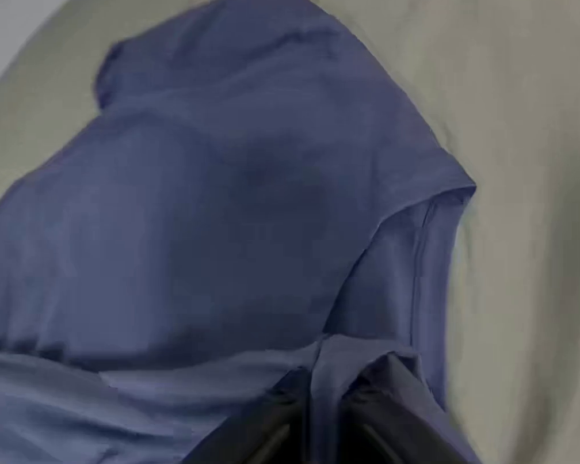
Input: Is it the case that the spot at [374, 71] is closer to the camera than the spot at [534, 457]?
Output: No.
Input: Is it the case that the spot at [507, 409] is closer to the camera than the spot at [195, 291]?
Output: Yes.
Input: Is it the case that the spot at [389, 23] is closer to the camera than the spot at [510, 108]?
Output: No.
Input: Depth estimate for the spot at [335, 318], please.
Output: About 14.6 cm.
